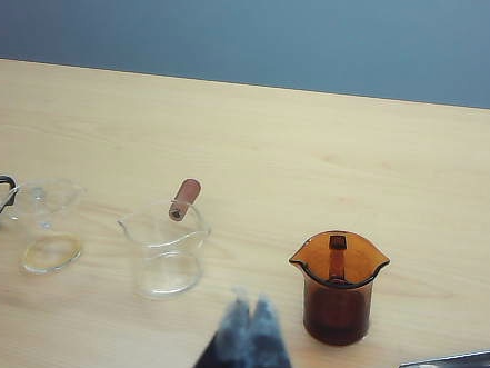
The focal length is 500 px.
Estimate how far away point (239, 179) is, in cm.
56.8
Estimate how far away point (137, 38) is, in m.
0.950
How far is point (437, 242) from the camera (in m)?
0.478
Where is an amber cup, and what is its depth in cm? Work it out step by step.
Position in the image: (338, 288)
Edge pixels: (315, 338), (348, 231)
Apparent size = √((348 - 315)² + (338 - 231)²) = 112 px
Physical size ≈ 8.0 cm
Depth = focal length × physical size / apparent size = 500 × 8.0 / 112 = 35.7 cm
